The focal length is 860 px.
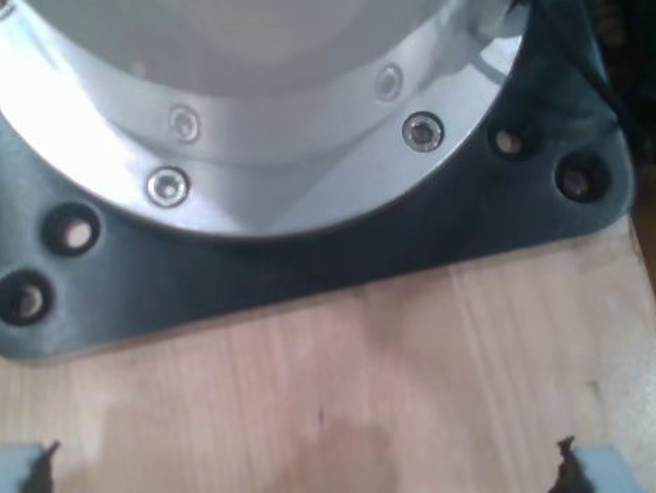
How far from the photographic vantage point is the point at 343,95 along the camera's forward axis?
11.1 centimetres

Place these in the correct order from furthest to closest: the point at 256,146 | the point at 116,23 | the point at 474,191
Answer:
1. the point at 474,191
2. the point at 256,146
3. the point at 116,23

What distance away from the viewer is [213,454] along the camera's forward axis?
18.3 cm

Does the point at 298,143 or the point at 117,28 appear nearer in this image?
the point at 117,28

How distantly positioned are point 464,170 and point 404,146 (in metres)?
0.025

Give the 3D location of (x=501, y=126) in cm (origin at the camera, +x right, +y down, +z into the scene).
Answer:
(3.5, -2.4, 17.5)

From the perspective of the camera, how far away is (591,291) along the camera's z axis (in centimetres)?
19.1

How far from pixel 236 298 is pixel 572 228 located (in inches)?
2.93

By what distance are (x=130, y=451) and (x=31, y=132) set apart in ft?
0.225

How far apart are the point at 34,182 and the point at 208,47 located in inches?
4.08

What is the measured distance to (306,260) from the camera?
169mm

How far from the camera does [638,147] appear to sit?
19.2cm

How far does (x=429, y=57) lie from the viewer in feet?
0.380

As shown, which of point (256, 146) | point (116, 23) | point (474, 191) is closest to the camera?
point (116, 23)

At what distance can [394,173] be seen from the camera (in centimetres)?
16.9

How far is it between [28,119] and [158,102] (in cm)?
7.2

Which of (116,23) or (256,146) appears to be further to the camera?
(256,146)

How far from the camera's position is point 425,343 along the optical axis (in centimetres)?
18.8

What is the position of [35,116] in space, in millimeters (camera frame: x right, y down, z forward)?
(-58, -26, 172)

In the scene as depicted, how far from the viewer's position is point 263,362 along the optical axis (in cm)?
18.6

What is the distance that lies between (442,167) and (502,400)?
0.053 m

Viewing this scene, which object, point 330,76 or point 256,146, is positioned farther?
point 256,146

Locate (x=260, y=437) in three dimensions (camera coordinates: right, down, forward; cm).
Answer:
(-1.4, 4.0, 18.4)
